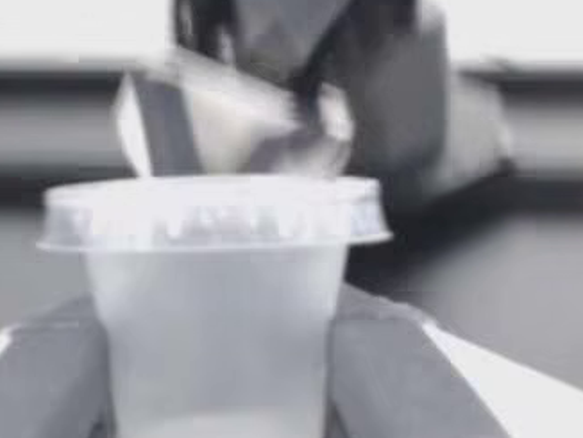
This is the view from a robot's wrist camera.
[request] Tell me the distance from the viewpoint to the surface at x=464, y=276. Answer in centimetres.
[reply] Roughly 58 cm.
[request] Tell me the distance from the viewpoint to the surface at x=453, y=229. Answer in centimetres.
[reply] Roughly 63 cm.
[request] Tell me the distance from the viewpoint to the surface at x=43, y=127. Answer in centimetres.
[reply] Roughly 77 cm.
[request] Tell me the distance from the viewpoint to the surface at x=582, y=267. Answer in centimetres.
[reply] Roughly 59 cm.
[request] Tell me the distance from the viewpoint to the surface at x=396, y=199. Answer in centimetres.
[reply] Roughly 62 cm.
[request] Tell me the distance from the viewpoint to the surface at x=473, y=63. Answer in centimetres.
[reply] Roughly 82 cm.
